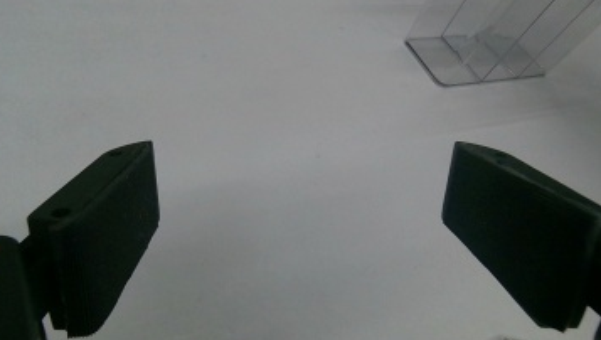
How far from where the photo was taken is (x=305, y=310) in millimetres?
170

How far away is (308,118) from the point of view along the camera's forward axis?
239 millimetres

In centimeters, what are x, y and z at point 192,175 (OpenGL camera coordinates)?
(-5.8, -0.3, -19.3)

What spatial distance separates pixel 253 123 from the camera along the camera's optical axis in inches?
8.82

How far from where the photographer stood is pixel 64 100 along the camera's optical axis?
19.8cm

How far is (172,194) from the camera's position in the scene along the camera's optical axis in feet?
0.604

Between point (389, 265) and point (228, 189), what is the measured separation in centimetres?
9.4

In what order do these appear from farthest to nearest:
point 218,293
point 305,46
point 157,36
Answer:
point 305,46, point 157,36, point 218,293

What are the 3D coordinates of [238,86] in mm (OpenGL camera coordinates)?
(-42, 55, -238)

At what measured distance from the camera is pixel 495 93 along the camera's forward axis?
0.309 meters

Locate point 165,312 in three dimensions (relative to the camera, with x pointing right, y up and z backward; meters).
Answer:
(-0.057, -0.060, -0.153)

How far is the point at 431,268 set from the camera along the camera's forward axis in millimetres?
200

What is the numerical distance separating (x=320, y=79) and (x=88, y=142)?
156 mm

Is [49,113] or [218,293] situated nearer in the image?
[218,293]

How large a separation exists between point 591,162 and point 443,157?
129 mm

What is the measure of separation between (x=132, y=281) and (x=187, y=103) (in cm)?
11.0

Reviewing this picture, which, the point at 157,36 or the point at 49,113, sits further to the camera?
the point at 157,36

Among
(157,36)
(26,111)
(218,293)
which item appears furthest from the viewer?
(157,36)

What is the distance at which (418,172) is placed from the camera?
0.237 meters

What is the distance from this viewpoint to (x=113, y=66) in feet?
0.726

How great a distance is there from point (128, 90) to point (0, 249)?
172mm

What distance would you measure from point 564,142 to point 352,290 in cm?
22.6

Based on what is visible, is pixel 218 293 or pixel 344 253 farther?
pixel 344 253
